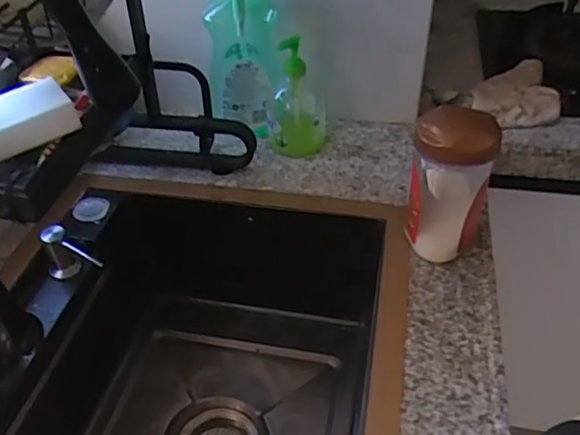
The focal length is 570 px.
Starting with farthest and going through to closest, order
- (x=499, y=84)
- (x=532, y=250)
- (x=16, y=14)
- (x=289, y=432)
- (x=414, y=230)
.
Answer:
(x=532, y=250) → (x=499, y=84) → (x=289, y=432) → (x=414, y=230) → (x=16, y=14)

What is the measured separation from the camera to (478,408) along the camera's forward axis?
1.746ft

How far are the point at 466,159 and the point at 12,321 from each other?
1.545 ft

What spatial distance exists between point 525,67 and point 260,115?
0.460 m

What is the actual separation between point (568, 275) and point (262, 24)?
0.719 metres

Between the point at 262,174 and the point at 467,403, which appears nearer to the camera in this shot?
the point at 467,403

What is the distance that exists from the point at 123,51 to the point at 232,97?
7.42 inches

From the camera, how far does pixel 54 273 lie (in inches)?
27.69

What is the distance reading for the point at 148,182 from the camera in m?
0.816

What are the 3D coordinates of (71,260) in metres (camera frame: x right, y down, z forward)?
(-0.273, 0.053, 0.700)

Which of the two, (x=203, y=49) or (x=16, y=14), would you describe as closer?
(x=16, y=14)

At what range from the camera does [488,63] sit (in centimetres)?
100.8

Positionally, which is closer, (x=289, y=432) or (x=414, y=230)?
(x=414, y=230)

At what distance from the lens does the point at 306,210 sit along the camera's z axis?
757 mm

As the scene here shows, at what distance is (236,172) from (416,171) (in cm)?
28.4

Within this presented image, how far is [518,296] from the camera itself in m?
1.135

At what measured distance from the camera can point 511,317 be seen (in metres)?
1.167

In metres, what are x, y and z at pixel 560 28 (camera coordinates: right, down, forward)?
(0.479, -0.336, 1.052)

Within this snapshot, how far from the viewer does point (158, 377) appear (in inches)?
31.80

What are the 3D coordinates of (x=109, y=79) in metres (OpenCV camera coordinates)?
(-0.167, -0.127, 0.519)

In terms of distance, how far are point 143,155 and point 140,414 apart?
1.216ft

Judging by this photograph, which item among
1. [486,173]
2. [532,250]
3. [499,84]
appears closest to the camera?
[486,173]

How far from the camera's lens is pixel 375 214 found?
0.751 m
